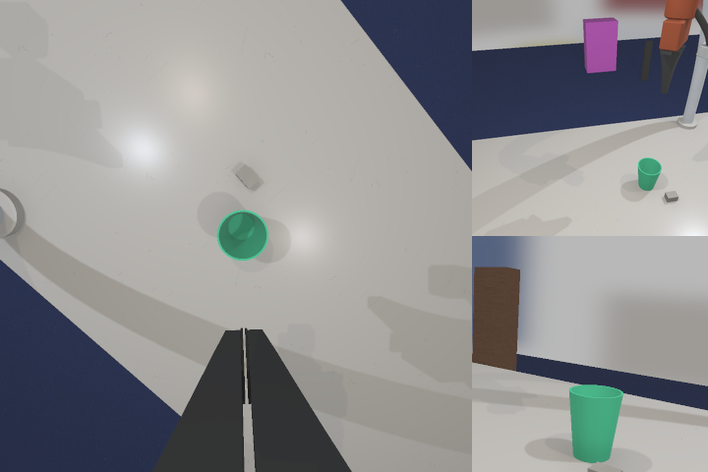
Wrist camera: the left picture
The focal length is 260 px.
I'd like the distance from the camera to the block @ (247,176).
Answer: 440 millimeters.
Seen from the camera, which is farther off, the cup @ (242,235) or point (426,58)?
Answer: Point (426,58).
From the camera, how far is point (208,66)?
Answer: 430 millimeters.
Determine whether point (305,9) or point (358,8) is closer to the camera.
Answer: Point (305,9).
